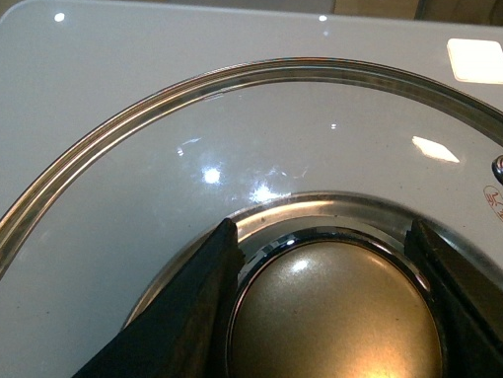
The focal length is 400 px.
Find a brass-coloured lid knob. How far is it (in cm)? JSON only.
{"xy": [336, 332], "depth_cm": 7.7}
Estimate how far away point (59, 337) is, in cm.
13.7
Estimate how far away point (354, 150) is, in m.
0.18
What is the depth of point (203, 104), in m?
0.18
